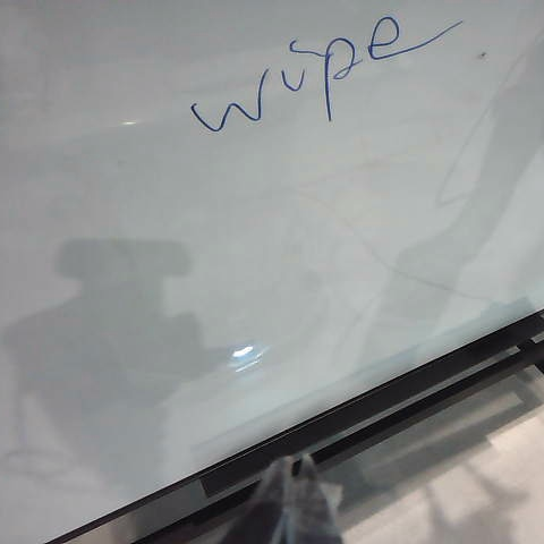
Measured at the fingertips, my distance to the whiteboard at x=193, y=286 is 0.345 meters.
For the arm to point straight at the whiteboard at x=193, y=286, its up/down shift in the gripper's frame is 0.133 meters down.
